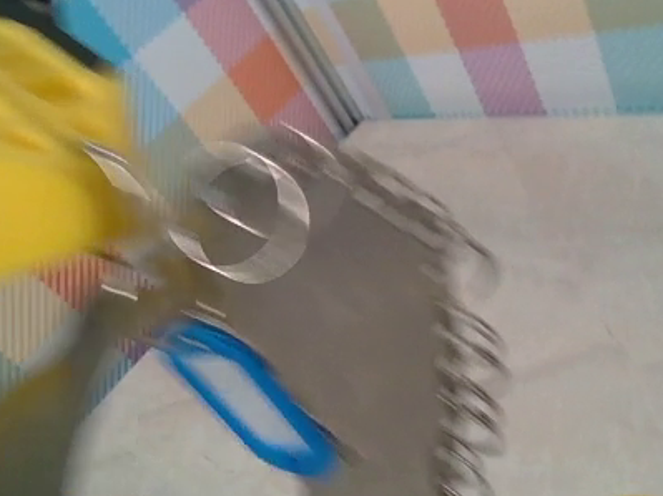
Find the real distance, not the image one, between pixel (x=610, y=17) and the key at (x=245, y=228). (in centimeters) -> Just about 58.6 cm.
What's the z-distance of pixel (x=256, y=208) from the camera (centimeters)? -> That's 12.1 cm.
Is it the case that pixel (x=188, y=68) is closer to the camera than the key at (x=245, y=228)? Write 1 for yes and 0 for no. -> 0
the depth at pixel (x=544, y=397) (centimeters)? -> That's 44.6 cm.
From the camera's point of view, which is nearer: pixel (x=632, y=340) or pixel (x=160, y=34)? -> Pixel (x=632, y=340) sits closer.
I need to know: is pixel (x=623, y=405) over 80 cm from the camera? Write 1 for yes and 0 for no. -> 0
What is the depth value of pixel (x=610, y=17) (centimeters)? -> I'd estimate 59.5 cm.
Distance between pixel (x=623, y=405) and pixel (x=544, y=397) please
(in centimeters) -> ~5.6 cm
